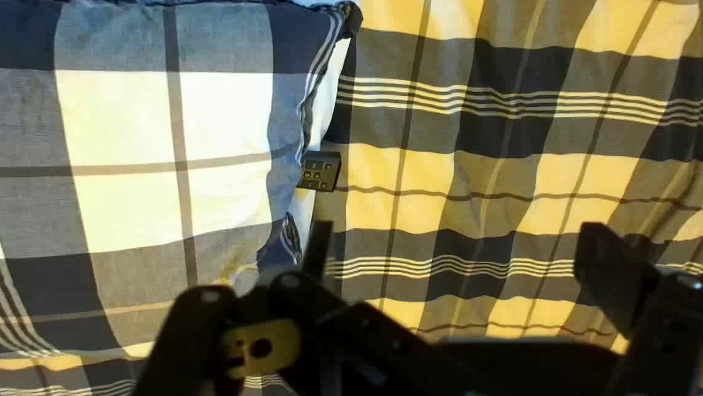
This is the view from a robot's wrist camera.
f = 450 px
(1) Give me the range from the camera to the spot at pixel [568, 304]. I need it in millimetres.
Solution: 871 mm
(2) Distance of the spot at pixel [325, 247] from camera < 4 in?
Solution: No
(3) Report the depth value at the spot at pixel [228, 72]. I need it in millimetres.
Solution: 380 mm
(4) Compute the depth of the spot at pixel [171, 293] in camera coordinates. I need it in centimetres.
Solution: 44.6 cm
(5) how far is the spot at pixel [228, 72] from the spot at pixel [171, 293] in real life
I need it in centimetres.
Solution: 22.1 cm
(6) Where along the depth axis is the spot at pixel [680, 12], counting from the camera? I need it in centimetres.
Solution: 54.2 cm
